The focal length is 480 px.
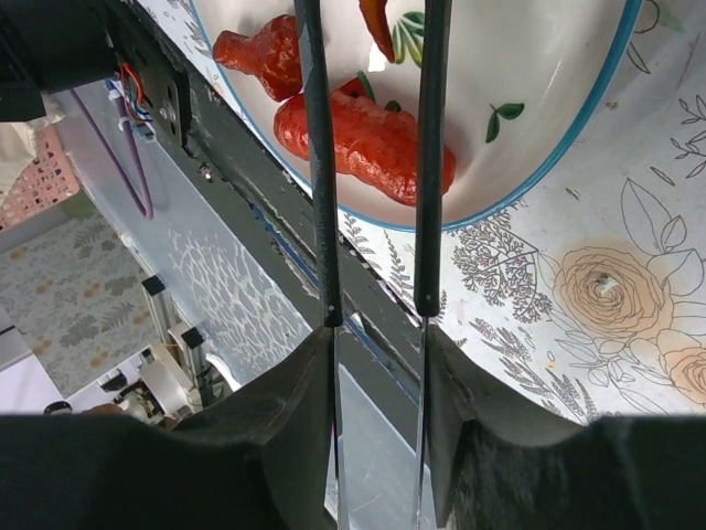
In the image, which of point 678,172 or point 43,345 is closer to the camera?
point 678,172

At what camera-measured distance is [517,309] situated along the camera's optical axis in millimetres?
199

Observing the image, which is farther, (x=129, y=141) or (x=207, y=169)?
(x=129, y=141)

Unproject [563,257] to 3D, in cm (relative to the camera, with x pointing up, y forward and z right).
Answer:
(0.3, 16.8, 7.6)

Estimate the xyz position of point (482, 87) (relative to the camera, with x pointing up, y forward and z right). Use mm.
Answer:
(56, 149, 41)

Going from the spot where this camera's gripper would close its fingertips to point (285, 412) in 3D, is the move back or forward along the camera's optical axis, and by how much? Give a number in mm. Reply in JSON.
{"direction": "back", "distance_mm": 73}

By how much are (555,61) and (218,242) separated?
365mm

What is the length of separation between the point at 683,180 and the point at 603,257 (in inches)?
1.48

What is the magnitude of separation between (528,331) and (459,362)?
0.368 ft

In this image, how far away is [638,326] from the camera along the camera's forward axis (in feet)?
0.519

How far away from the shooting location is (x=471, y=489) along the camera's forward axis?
6.0 cm

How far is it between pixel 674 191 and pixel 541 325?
8.0 cm

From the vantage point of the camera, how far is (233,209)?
0.370 metres

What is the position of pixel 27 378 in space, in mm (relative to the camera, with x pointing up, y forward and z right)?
(-489, 2128, -1405)

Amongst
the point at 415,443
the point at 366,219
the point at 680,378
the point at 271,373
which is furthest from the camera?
the point at 415,443

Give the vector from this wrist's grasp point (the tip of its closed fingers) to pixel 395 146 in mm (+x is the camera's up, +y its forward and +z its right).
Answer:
(60, 10, 6)

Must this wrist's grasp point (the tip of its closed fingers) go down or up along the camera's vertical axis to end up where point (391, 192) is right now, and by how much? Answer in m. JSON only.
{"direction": "up", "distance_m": 0.046}

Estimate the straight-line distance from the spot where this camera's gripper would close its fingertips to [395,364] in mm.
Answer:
166

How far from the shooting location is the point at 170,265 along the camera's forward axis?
2.147 ft

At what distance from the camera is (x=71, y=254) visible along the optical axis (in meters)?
2.183

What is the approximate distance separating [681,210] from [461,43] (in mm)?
82

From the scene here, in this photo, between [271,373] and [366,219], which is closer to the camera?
[271,373]

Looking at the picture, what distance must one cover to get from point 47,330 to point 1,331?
0.233 metres

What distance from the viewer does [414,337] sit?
10.73 inches

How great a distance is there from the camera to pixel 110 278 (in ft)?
7.075

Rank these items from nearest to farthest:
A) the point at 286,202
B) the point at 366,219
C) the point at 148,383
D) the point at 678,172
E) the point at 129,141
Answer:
the point at 678,172 → the point at 366,219 → the point at 286,202 → the point at 129,141 → the point at 148,383

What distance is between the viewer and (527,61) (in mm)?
133
